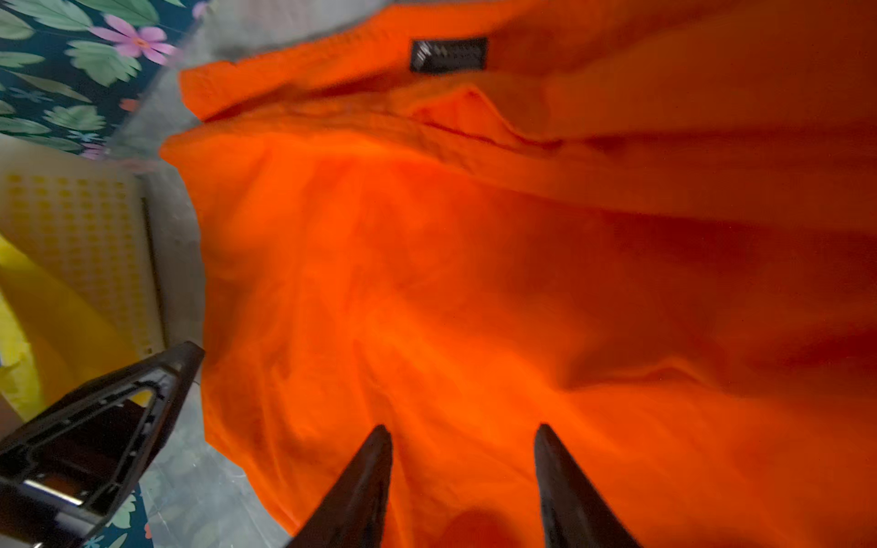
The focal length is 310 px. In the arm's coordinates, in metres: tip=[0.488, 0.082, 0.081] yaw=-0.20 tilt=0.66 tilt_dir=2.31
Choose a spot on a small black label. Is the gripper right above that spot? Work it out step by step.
Small black label: at (448, 55)
Going straight down, the gripper lands at: (507, 383)
Error right in the picture ≈ -0.030 m
Error up in the picture ≈ 0.131 m
Picture right, in the arm's axes = (cos(yaw), sin(yaw)) = (cos(-0.20), sin(-0.20)) = (0.980, -0.199)
Picture up, in the arm's axes = (-sin(yaw), cos(yaw)) = (0.199, 0.980)
Move = error right × picture right + error up × picture up = -0.030 × (0.980, -0.199) + 0.131 × (0.199, 0.980) = (-0.003, 0.134) m
New position = tip + move = (0.488, 0.082) + (-0.003, 0.134) = (0.485, 0.216) m
Distance to move = √((-0.003)² + 0.134²) = 0.134 m
Lined up (within 0.02 m)? 0.134 ≥ 0.02, so no
